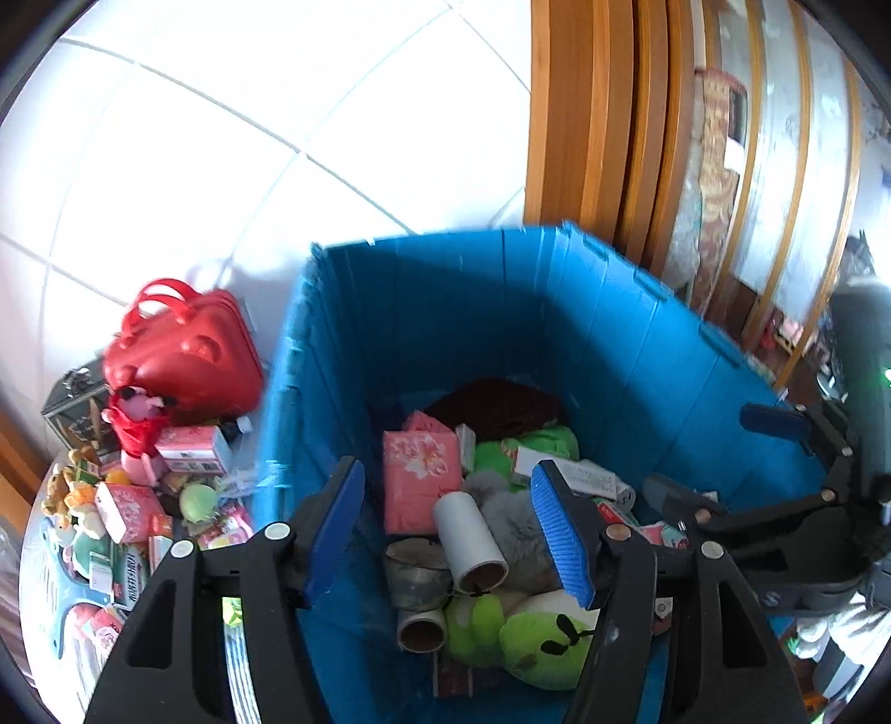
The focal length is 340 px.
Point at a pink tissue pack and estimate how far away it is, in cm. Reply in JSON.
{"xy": [422, 463], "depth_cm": 36.2}
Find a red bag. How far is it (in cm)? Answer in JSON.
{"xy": [193, 353], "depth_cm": 43.7}
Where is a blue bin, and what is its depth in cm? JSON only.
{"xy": [391, 323], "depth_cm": 52.4}
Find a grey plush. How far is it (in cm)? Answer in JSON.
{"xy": [508, 514], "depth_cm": 28.9}
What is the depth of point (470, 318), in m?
0.555
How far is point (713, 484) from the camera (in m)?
0.261
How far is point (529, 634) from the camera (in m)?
0.179
